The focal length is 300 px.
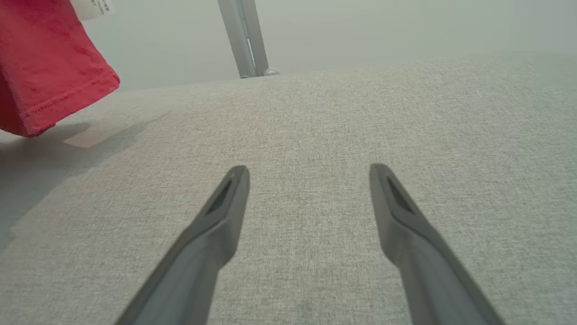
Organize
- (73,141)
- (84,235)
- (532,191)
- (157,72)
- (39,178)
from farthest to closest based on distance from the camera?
(157,72)
(73,141)
(39,178)
(84,235)
(532,191)

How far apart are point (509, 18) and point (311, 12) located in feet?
1.25

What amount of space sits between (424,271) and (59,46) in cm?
31.4

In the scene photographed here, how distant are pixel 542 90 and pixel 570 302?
0.21 m

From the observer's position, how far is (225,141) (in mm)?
264

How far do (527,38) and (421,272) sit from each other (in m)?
0.71

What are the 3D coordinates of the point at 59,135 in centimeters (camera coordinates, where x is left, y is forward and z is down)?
(24.6, 32.5, -2.9)

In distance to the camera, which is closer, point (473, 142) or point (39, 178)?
point (473, 142)

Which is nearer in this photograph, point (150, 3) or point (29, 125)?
point (29, 125)

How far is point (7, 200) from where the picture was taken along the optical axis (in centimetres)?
25.3

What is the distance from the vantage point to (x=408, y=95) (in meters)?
0.29

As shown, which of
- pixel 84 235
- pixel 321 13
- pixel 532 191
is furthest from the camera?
pixel 321 13

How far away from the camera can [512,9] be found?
53.0 centimetres

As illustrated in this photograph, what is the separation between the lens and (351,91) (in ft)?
1.01

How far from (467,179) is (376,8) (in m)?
0.48

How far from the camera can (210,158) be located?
9.79 inches

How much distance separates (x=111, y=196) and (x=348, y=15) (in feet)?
1.73

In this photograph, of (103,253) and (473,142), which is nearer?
(103,253)

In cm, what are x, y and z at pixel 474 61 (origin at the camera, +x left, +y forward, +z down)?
(-21.2, 32.8, -11.5)

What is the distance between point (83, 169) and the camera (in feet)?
0.87

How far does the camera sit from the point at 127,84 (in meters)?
0.71

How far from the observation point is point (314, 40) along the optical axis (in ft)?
2.02

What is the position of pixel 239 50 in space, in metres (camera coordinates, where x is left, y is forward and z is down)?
(0.104, 0.636, -0.238)
